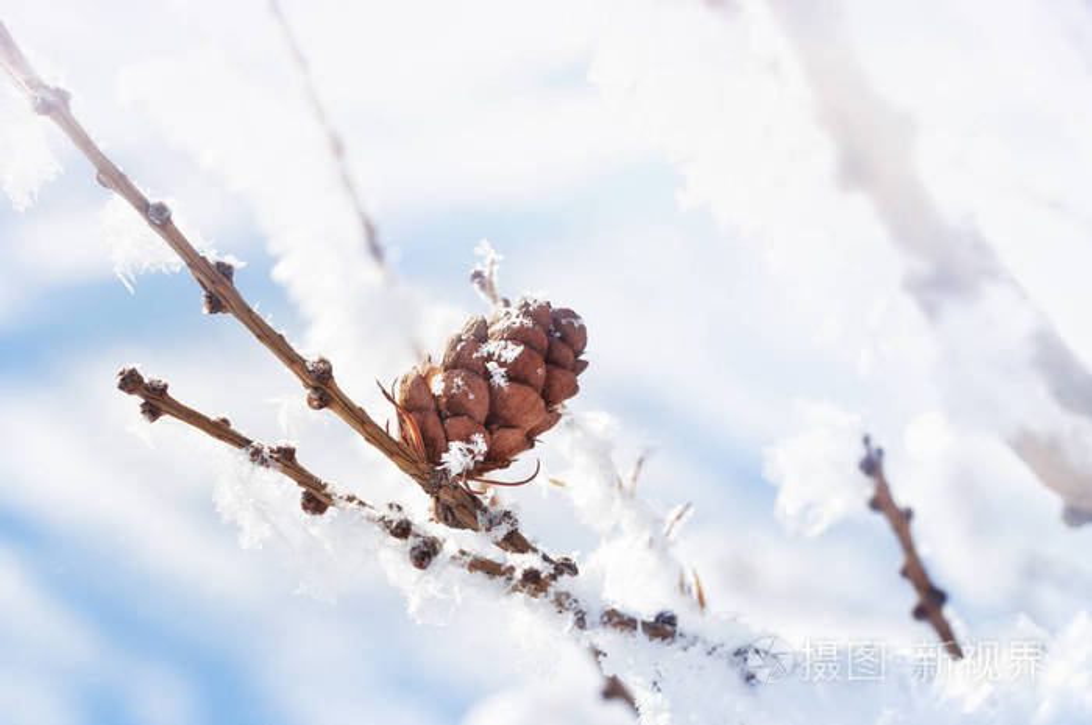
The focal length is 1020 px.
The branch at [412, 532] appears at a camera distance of 14.7 cm.
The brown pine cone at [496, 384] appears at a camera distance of 14.3 cm.
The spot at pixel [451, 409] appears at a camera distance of 14.4 cm.
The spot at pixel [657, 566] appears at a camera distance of 19.3 cm.
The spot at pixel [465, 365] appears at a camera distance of 14.5 cm.
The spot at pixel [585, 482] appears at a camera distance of 19.3 cm.
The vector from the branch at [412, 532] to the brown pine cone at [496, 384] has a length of 2.5 cm.
